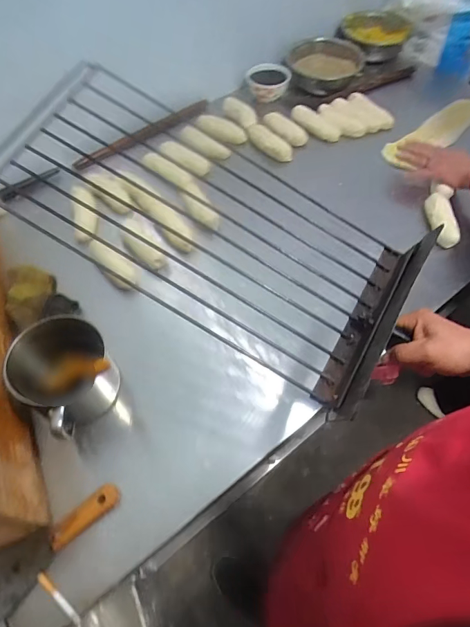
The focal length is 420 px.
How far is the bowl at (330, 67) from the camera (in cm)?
118.4
